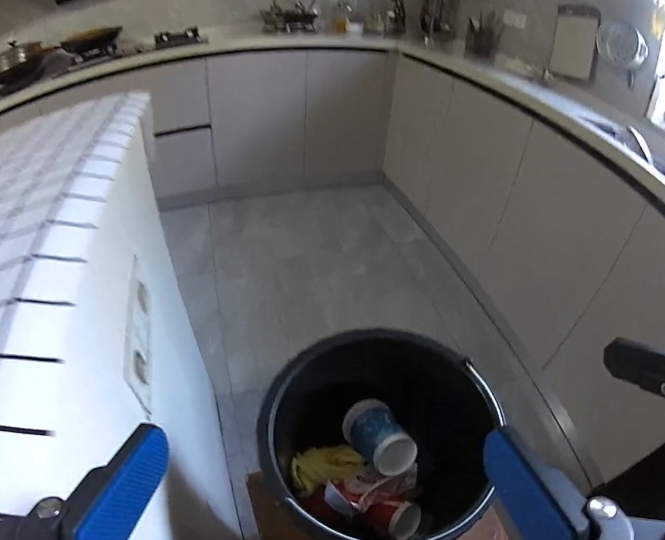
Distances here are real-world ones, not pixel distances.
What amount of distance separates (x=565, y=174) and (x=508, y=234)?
1.097 feet

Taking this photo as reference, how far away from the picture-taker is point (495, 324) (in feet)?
4.37

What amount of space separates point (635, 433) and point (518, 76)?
1329mm

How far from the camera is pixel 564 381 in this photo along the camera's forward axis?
38.55 inches

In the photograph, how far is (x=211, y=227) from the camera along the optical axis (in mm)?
1676

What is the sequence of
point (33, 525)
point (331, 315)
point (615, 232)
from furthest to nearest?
point (331, 315) → point (615, 232) → point (33, 525)

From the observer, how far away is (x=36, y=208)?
0.765ft

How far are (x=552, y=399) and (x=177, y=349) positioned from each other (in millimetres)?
1121

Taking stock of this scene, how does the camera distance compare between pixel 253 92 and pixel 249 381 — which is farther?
pixel 253 92

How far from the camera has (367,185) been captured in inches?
80.91

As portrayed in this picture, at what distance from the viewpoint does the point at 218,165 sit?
1.72 meters

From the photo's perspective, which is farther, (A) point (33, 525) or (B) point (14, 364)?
(B) point (14, 364)

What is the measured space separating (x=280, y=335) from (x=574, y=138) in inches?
42.97

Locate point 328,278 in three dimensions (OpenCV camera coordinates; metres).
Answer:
(-0.016, 0.034, 1.459)

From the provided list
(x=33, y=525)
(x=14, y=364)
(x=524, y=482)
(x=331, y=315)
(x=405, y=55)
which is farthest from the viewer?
(x=405, y=55)

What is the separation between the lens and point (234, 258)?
1.52 metres

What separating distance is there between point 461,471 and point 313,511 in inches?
7.45

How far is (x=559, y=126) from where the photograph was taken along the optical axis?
856 millimetres

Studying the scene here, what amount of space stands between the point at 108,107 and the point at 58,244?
348 millimetres

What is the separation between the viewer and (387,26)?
5.750ft

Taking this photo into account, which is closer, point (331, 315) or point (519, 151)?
point (519, 151)

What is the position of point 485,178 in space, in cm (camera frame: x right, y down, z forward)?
(53.6, -33.5, 123.3)

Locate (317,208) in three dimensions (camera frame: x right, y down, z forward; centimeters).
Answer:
(-7.3, -30.3, 183.9)
